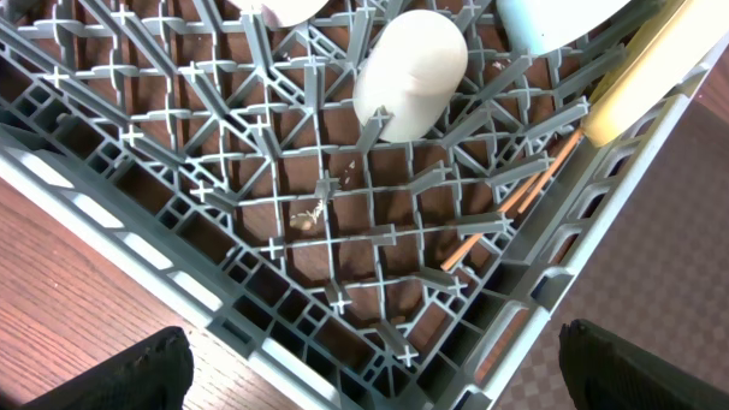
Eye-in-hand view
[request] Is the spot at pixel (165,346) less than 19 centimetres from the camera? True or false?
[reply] true
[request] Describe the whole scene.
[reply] A grey plastic dish rack with a grid base and upright prongs sits on a reddish-brown wood-grain surface. At its far end are a few items, including a white rounded one, a pale-blue one and a yellow one, with thin brown sticks along the right side. Dark gripper fingers show at the lower left and right edges.
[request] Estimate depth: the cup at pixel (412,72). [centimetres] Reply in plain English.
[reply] The camera is separated from the cup at pixel (412,72) by 23.8 centimetres.
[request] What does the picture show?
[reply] A close view from above of a grey plastic rack holding a few pale dishes and thin brown sticks, with a gripper's dark fingers at the edges.
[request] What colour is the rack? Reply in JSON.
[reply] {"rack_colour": "grey"}
